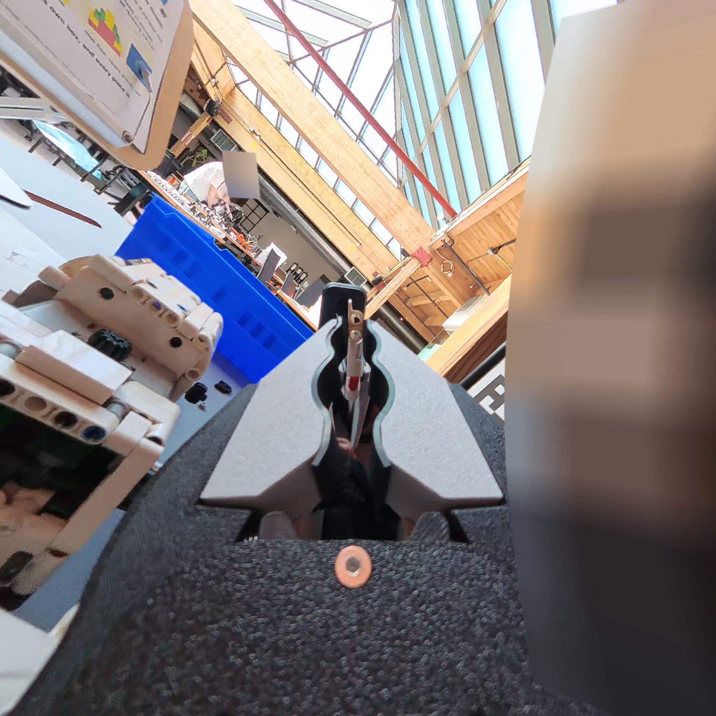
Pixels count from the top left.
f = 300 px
The distance between the camera and the blue bin near (217, 278) comes out to 41 cm.
Judging by eye, the spot at (184, 457) is 7 cm from the camera.
The direct distance between the blue bin near (217, 278) and the spot at (352, 335) works out to 35 cm.
The spot at (315, 338) appears at a camera distance of 12 cm.
